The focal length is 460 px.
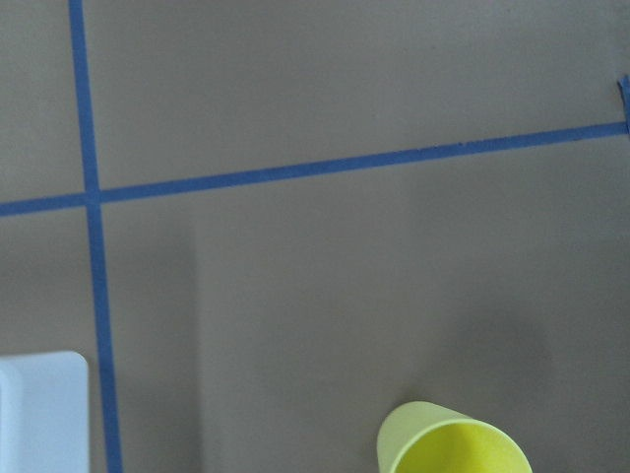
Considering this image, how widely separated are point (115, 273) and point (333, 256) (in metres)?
0.150

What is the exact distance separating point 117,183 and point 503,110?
0.930 feet

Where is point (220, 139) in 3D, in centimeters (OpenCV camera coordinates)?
(-6.8, -7.1, 32.7)

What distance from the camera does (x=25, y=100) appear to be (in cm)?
32.5

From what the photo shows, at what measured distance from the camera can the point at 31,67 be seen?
327mm

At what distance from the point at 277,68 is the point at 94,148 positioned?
14.2cm

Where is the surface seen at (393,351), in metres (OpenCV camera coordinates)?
(0.054, 0.077, 0.315)

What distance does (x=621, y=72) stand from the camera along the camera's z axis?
34.6 cm

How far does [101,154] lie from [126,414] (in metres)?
0.179

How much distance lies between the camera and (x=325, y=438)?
1.008ft

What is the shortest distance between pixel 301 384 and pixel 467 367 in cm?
11.5

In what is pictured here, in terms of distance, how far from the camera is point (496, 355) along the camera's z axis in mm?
318

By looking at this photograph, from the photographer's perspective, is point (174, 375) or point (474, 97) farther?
point (474, 97)

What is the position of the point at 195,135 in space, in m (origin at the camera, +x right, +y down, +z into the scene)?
(-0.086, -0.074, 0.327)

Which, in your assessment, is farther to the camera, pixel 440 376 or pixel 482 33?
pixel 482 33

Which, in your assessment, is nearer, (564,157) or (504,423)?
(504,423)

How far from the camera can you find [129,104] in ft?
1.074

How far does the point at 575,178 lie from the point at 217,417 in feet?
1.001

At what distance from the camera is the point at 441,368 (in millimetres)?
316

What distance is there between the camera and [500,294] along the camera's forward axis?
0.323 metres

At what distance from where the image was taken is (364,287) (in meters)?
0.320
